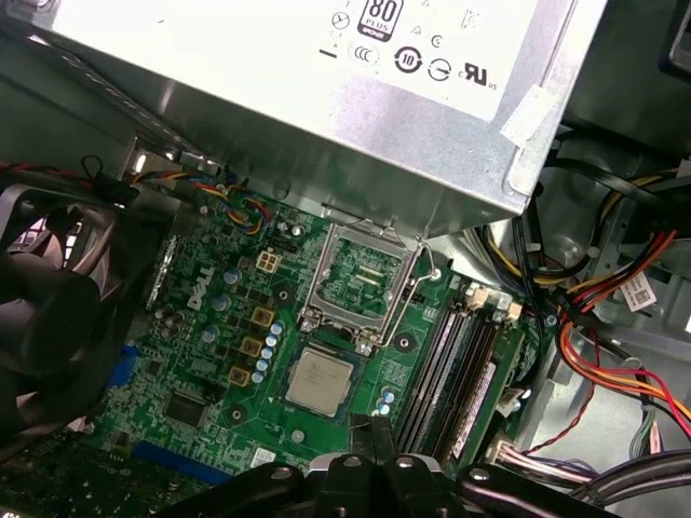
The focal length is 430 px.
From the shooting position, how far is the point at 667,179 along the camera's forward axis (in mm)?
238

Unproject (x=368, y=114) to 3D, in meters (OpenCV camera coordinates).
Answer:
(0.006, -0.037, 0.106)

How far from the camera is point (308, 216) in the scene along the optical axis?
24.9 cm

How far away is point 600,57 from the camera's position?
186 millimetres

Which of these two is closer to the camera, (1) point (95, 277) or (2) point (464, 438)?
(1) point (95, 277)

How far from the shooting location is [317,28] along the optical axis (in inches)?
4.16

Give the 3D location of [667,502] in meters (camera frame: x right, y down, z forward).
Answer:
(0.197, 0.146, 0.259)

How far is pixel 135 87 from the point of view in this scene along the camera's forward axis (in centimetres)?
13.4

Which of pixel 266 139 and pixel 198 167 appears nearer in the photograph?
pixel 266 139

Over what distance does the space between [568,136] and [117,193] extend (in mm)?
245

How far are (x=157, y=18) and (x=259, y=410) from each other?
0.206 meters

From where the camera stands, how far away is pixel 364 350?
0.812 feet

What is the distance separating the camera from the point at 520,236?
234 mm

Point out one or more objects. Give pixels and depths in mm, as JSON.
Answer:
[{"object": "power supply", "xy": [325, 97], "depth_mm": 106}]

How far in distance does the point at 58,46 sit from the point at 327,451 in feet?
0.745

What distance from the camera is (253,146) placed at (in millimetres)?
157

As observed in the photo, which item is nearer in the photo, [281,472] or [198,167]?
[281,472]

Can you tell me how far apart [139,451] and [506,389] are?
0.696 ft
